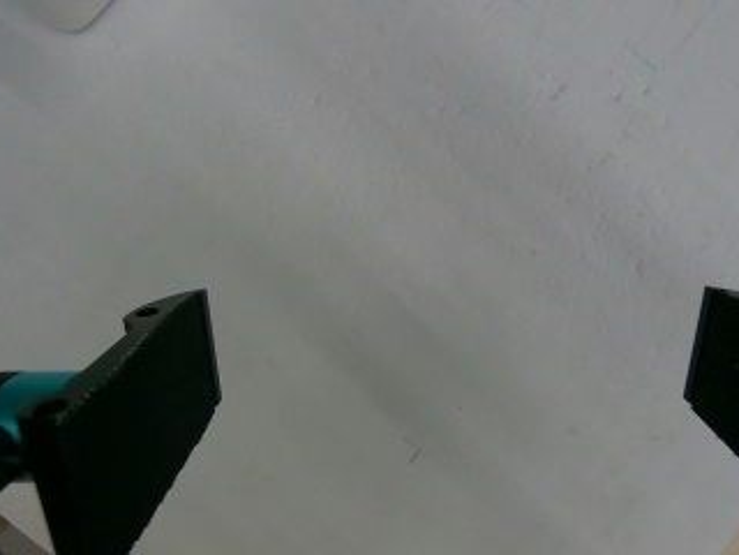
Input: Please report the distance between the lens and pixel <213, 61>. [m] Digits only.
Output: 0.165
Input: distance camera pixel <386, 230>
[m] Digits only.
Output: 0.163
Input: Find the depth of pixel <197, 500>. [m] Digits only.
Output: 0.165
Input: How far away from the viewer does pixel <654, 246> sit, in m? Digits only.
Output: 0.161
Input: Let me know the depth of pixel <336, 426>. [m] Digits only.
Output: 0.164
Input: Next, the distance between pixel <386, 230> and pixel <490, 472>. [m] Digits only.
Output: 0.086
